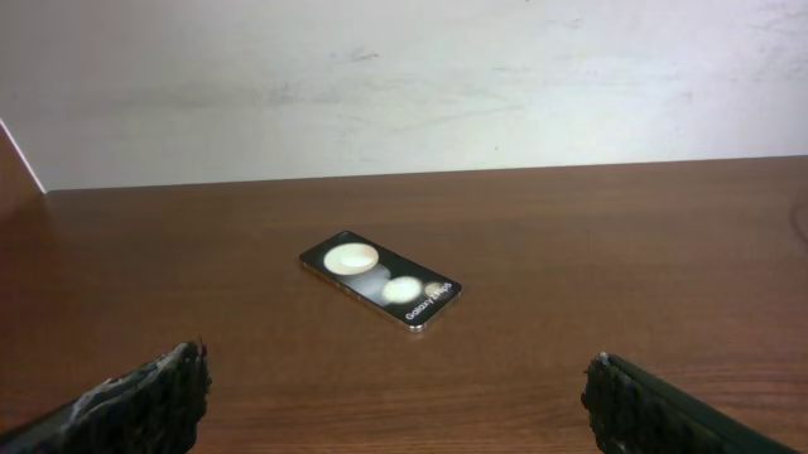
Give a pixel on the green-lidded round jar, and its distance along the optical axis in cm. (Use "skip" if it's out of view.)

skip

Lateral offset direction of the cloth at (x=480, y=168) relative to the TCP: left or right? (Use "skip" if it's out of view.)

skip

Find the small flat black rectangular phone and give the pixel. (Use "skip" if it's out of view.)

(x=378, y=280)

